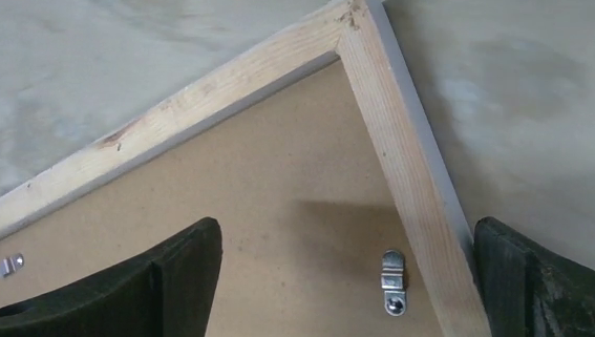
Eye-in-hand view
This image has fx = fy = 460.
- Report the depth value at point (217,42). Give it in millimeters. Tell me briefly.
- The distance from the camera to point (217,42) is 200 mm.
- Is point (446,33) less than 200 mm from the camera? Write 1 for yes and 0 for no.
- 1
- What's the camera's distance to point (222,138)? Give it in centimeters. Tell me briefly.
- The camera is separated from point (222,138) by 20 cm.
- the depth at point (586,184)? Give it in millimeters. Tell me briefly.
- From the lens, point (586,184) is about 132 mm away.
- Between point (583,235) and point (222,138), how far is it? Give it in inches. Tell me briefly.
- From point (222,138) to point (583,235) it is 6 in.
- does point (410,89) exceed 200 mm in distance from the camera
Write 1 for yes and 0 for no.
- 0
